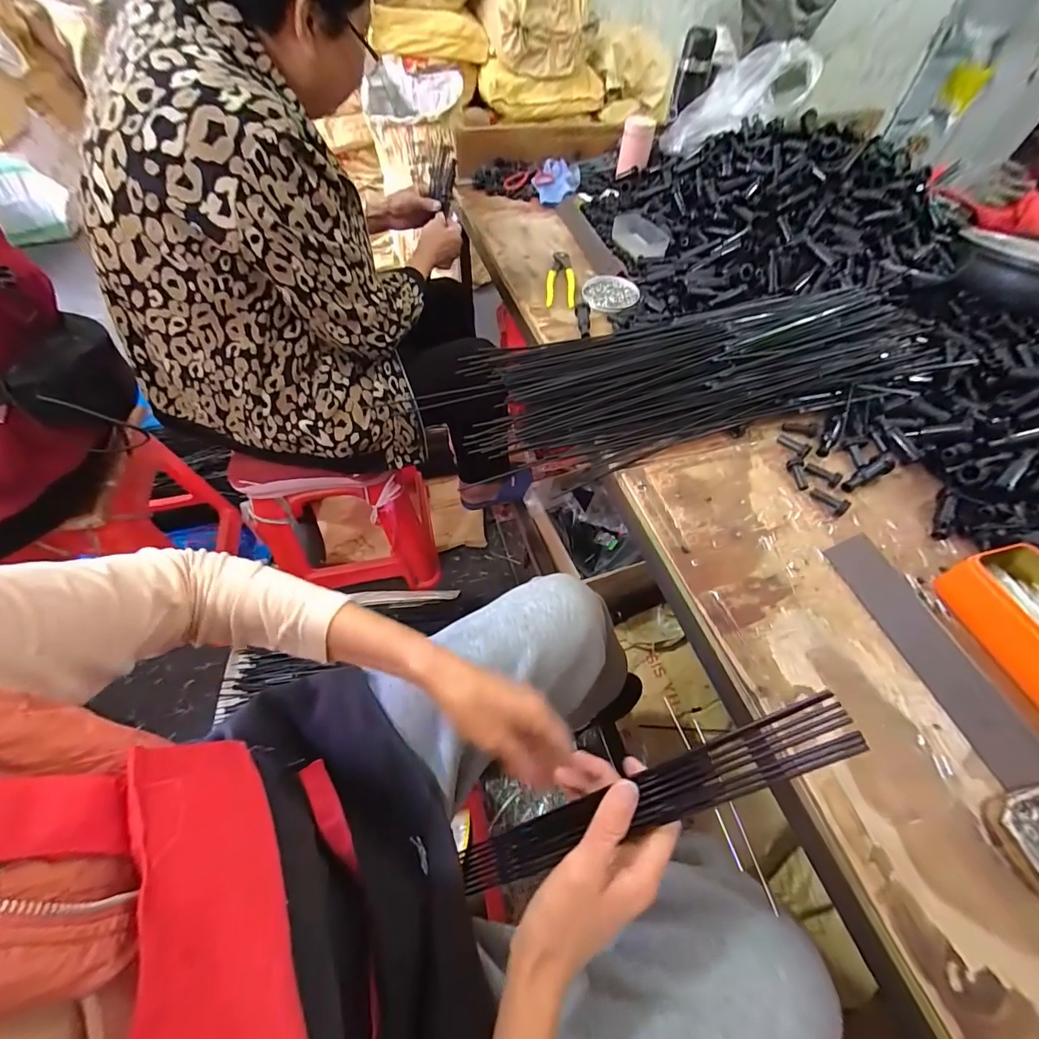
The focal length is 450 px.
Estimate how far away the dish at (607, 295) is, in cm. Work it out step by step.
Opposite edges: (581, 295), (640, 295)
Real size across the view ≈ 9.6 cm
Size in the image = 640 - 581 = 59 px
Depth = focal length · real size / size in the image = 450 · 9.6 / 59 = 73.2 cm
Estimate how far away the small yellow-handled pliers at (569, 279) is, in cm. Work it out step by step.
Opposite edges: (566, 253), (566, 307)
Real size across the view ≈ 9.0 cm
Size in the image = 307 - 253 = 54 px
Depth = focal length · real size / size in the image = 450 · 9.0 / 54 = 75.0 cm
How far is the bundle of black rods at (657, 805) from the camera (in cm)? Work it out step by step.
Opposite edges: (462, 867), (852, 718)
Real size across the view ≈ 30.0 cm
Size in the image = √((852 - 462)² + (867 - 718)²) = 417 px
Depth = focal length · real size / size in the image = 450 · 30.0 / 417 = 32.4 cm
